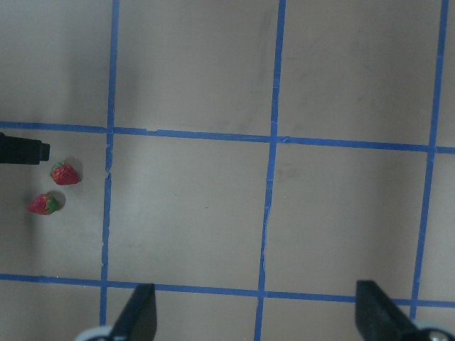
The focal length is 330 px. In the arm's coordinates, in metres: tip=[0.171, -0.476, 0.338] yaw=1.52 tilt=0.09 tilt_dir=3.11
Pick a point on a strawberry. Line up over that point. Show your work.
Strawberry: pixel (64, 174)
Where the gripper would land: (239, 207)
Offset right in the picture ≈ -0.251 m
Offset up in the picture ≈ 0.055 m
Picture right, in the arm's axes = (cos(yaw), sin(yaw)) = (cos(1.52), sin(1.52)) = (0.051, 0.999)
Picture up, in the arm's axes = (-sin(yaw), cos(yaw)) = (-0.999, 0.051)
Move = offset right · picture right + offset up · picture up = -0.251 · (0.051, 0.999) + 0.055 · (-0.999, 0.051) = (-0.068, -0.248) m
Goal = tip + move = (0.171, -0.476) + (-0.068, -0.248) = (0.103, -0.724) m
Length of the move = √((-0.068)² + (-0.248)²) = 0.257 m
Lined up before moving (within 0.02 m)? 0.257 ≥ 0.02, so no
